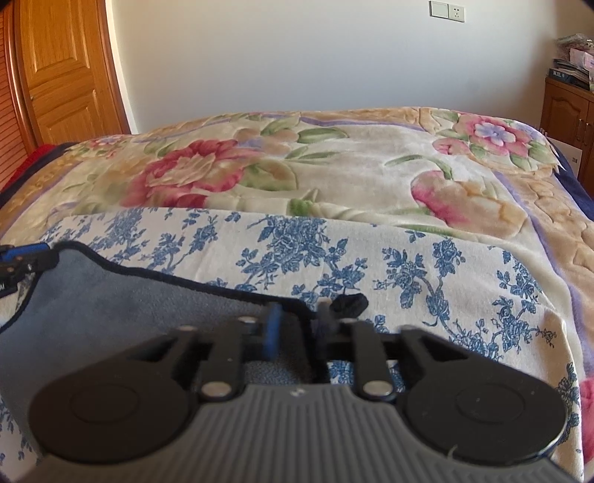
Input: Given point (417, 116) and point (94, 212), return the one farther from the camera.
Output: Point (417, 116) is the more distant one.
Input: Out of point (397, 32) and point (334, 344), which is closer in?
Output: Should be point (334, 344).
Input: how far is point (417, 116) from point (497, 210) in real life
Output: About 34.2 cm.
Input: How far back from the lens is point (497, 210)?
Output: I'd estimate 28.0 cm.
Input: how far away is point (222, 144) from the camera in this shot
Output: 53.1 cm.
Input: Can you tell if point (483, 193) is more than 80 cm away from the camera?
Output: no
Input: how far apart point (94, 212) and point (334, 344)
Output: About 44.7 cm apart.
